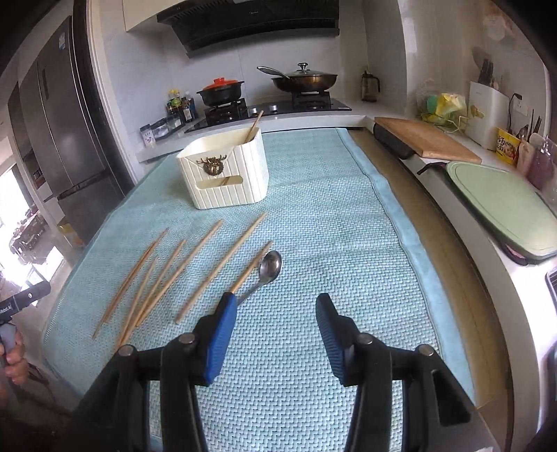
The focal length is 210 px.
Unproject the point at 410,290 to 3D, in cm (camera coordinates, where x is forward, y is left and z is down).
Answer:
(23.4, -17.6, 6.5)

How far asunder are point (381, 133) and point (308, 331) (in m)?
0.602

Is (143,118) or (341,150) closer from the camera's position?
(341,150)

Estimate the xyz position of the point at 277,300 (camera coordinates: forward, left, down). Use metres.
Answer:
(0.260, -0.003, 0.076)

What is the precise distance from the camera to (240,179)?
386 mm

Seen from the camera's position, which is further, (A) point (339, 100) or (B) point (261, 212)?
(A) point (339, 100)

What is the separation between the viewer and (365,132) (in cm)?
68.0

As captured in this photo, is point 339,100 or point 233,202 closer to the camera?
point 233,202

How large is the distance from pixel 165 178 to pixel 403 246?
2.253 ft

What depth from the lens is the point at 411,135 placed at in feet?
1.367

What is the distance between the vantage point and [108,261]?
36.8 cm

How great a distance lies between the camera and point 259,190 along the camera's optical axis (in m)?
0.409

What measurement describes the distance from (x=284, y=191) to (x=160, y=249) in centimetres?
27.6

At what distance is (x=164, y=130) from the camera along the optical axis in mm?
889

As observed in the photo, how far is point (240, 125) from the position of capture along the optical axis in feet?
2.417

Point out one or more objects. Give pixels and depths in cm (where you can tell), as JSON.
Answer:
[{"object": "wooden cutting board", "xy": [428, 138], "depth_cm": 40.5}, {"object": "green board", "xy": [504, 205]}]

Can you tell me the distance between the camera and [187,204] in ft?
1.529
